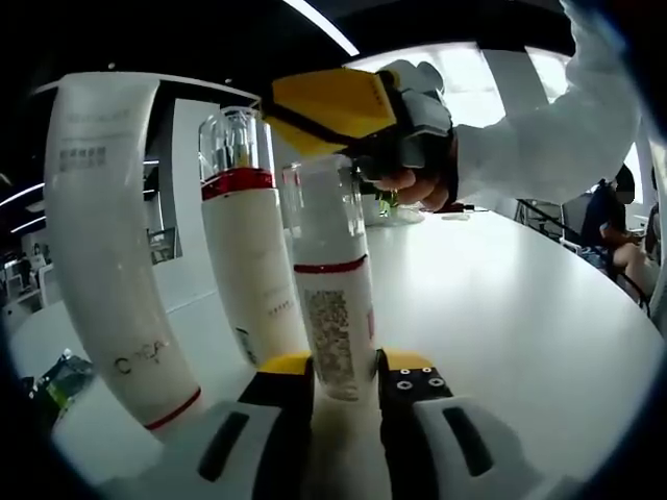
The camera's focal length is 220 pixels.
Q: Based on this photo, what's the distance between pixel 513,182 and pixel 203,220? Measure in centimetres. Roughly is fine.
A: 27 centimetres
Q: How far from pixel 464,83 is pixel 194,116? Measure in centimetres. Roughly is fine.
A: 322 centimetres
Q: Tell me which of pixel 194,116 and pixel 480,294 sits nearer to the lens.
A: pixel 480,294
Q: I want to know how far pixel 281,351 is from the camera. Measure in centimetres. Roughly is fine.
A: 12 centimetres
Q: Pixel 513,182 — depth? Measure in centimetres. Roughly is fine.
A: 16 centimetres
